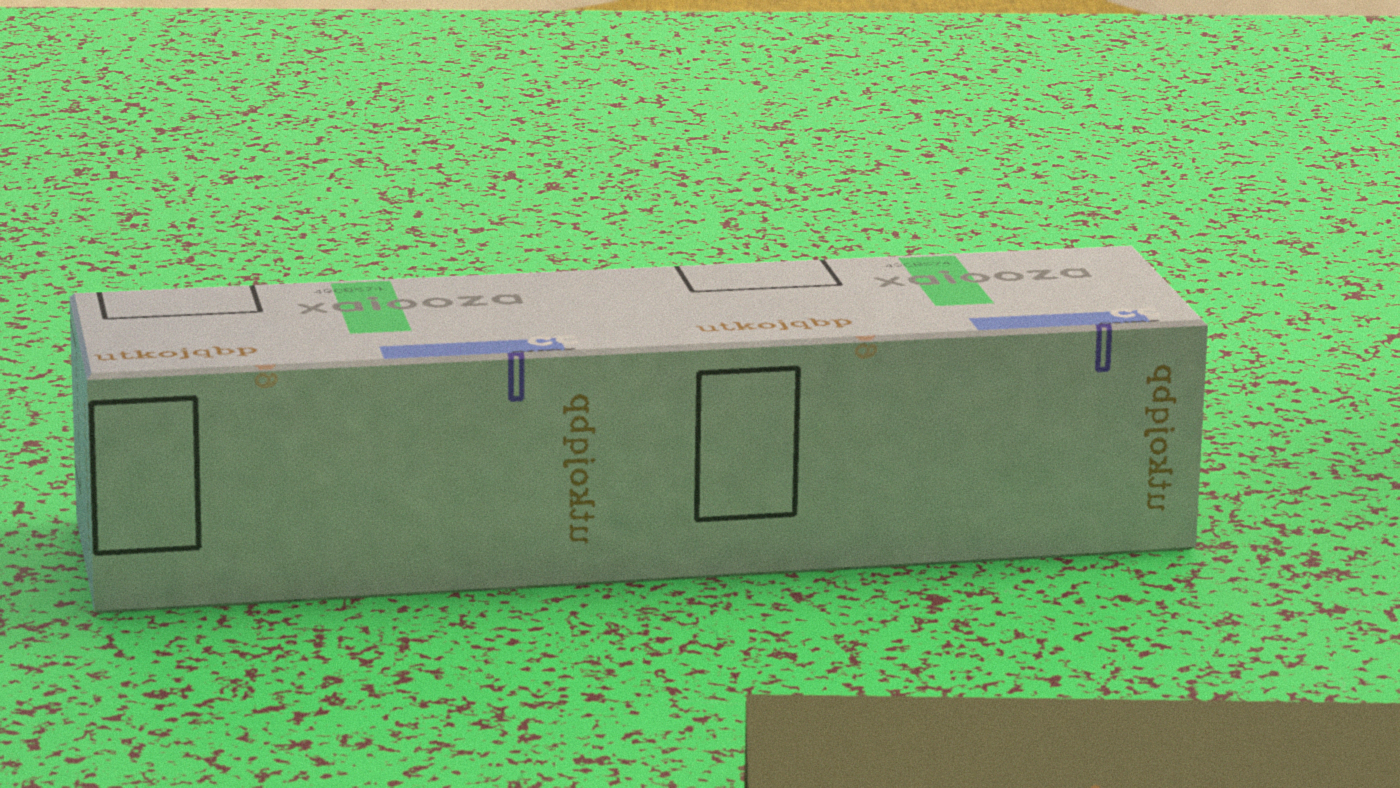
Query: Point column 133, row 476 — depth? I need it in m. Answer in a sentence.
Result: From where the picture was taken, point column 133, row 476 is about 0.693 meters away.
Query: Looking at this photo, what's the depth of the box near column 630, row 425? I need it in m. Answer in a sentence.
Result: The camera sees the box near column 630, row 425 at a depth of 0.706 meters.
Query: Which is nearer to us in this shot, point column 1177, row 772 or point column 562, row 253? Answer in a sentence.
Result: Of point column 1177, row 772 and point column 562, row 253, nearest the camera position is point column 1177, row 772.
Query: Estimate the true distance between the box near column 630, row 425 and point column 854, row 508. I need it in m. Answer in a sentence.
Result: The distance of the box near column 630, row 425 from point column 854, row 508 is about 0.040 meters.
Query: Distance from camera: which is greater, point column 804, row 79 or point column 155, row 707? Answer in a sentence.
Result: When point column 804, row 79 and point column 155, row 707 are compared by camera distance, the farther is point column 804, row 79.
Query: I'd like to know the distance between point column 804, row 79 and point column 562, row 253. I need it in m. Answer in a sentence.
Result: distance from point column 804, row 79 to point column 562, row 253 is roughly 0.141 meters
